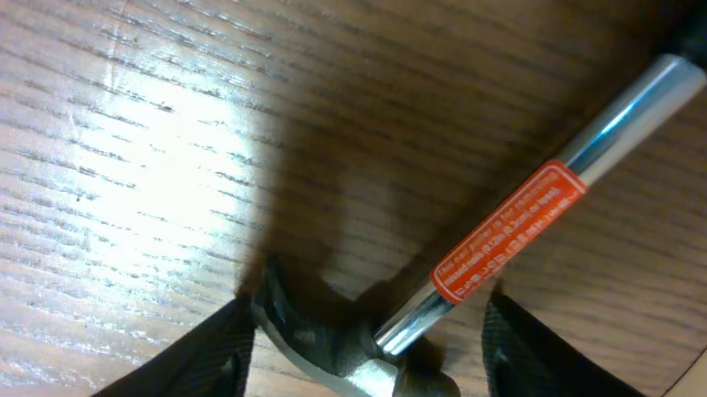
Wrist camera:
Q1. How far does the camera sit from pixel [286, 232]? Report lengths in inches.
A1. ~3.4 in.

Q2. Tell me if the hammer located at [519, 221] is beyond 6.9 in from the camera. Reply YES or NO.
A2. NO.

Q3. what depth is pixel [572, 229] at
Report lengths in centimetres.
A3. ~8.6 cm.

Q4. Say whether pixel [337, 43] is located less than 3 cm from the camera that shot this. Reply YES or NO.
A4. NO.

